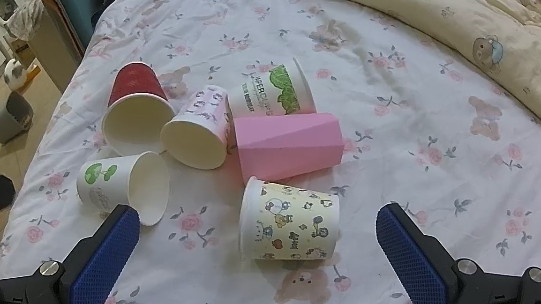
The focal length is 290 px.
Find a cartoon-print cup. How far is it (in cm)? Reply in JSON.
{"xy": [289, 222], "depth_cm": 19.6}
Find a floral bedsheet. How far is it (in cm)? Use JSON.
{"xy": [410, 113], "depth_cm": 30.8}
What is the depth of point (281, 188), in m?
0.219
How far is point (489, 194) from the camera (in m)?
0.215
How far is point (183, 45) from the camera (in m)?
0.471
